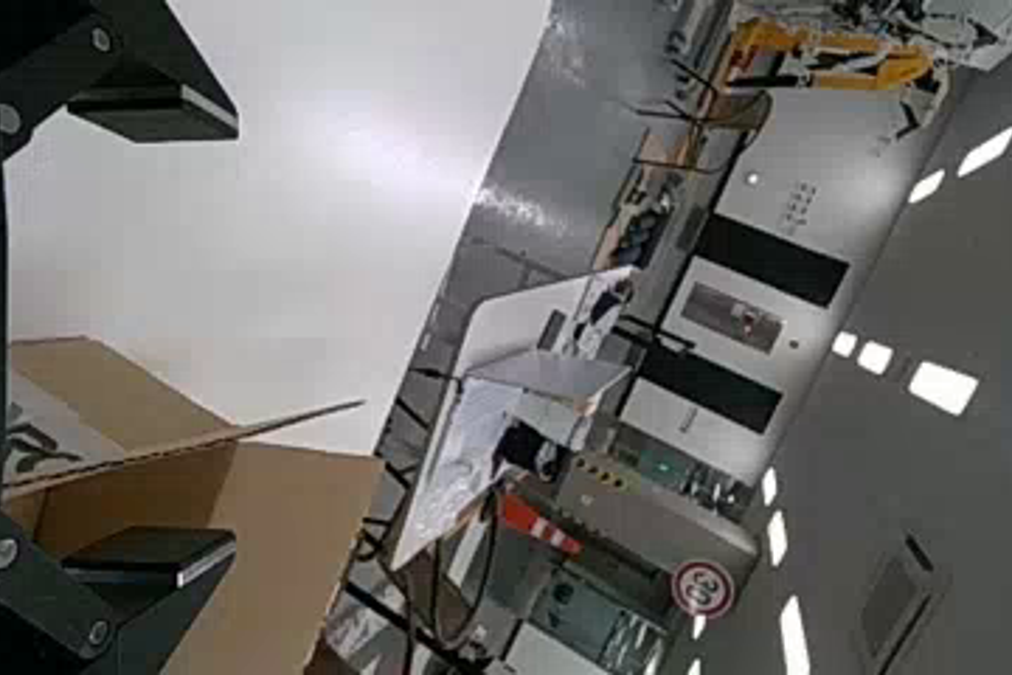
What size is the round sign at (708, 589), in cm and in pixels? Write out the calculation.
True size ~ 43.8 cm
Edges: (673, 589), (732, 589)
Size in pixels = 732 - 673 = 59 px
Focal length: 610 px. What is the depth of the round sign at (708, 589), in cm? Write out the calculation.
Depth = focal length * true size / size in pixels = 610 * 43.8 / 59 = 452.8 cm
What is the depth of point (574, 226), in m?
3.843
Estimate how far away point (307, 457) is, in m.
0.278
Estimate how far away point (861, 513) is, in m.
4.985
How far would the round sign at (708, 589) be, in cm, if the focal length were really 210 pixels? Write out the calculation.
Depth = focal length * true size / size in pixels = 210 * 43.8 / 59 = 155.9 cm
